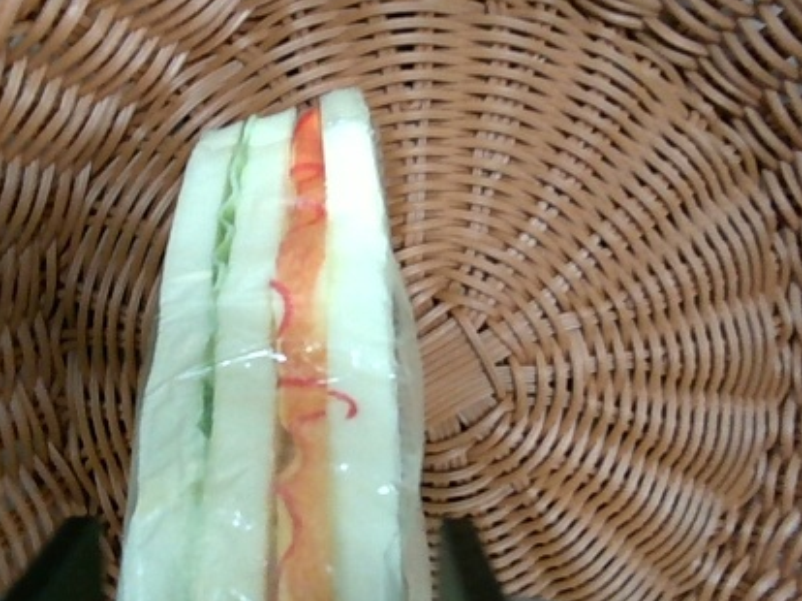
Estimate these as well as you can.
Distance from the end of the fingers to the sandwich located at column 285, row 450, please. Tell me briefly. Something like 1.5 inches.
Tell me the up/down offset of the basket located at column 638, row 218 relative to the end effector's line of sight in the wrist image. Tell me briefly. Shift 2.7 inches up to line up.
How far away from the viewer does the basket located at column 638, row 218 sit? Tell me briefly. I'd say 8.3 inches.
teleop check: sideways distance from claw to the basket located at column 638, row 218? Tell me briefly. Maybe 3.9 inches right.
